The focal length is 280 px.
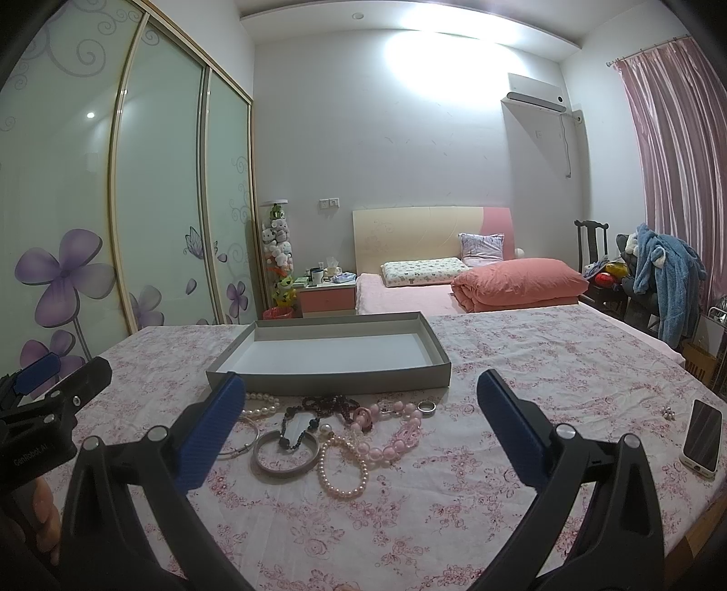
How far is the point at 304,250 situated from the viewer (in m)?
2.46

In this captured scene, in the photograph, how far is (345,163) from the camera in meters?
2.28

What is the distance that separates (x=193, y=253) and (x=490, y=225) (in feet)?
7.84

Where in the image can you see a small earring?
[667,413]

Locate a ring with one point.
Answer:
[427,407]

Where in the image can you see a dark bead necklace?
(325, 408)

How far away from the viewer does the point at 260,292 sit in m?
2.44

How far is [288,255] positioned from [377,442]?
2205 mm

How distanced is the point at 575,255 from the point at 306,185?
2940 mm

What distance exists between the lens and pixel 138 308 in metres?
0.95

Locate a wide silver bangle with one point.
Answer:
(286, 453)

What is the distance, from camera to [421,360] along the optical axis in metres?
0.41

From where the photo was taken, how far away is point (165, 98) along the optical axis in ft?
3.10

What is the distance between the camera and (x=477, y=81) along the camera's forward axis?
2.02m

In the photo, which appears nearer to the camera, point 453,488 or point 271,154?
point 453,488

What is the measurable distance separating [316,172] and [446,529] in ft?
8.34

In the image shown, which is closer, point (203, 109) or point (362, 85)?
point (203, 109)

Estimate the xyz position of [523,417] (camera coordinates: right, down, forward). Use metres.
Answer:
(0.050, 0.038, 0.071)

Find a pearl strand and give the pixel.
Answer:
(343, 468)

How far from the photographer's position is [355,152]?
225.0 centimetres

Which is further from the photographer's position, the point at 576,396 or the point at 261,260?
the point at 261,260

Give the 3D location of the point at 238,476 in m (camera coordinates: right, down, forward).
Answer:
(-0.116, 0.169, 0.204)

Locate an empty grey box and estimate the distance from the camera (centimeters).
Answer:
(331, 359), 43.6 centimeters
